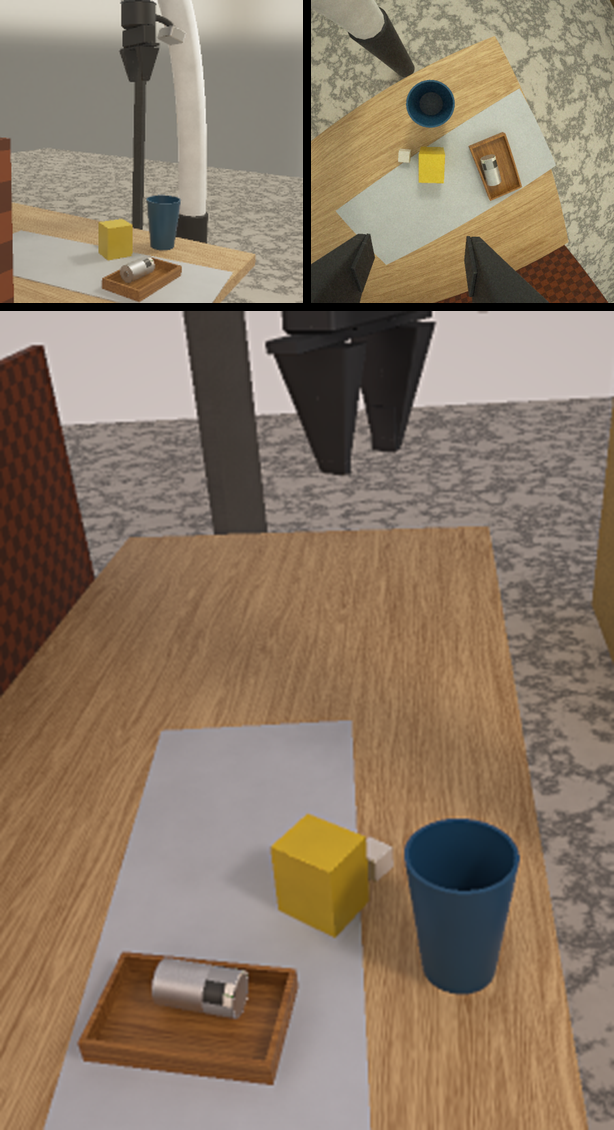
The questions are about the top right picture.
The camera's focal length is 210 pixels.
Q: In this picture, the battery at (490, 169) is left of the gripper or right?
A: right
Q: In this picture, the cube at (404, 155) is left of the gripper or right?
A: left
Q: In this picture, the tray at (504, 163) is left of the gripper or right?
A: right
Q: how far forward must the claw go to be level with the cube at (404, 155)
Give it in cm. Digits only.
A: 34.0
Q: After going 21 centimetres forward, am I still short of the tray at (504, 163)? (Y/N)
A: Y
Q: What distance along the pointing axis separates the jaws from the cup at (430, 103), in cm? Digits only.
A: 36.6
